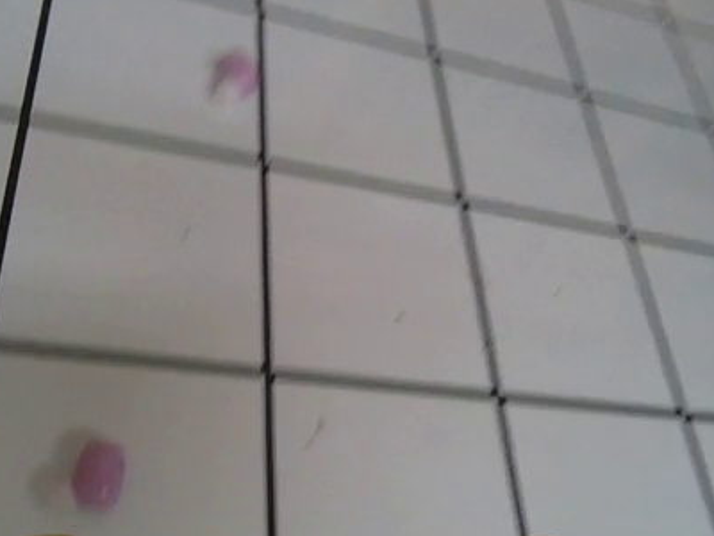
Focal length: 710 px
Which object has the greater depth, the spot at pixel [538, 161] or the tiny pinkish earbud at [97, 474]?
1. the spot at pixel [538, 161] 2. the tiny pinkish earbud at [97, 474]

1

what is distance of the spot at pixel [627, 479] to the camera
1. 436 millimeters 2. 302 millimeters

2

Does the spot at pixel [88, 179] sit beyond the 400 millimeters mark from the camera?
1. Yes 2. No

2

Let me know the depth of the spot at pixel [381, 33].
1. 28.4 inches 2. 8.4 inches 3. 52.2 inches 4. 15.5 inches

4

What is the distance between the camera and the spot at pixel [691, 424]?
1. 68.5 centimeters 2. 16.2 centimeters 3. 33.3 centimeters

3

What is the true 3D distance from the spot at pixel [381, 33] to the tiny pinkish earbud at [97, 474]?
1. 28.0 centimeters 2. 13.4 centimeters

1

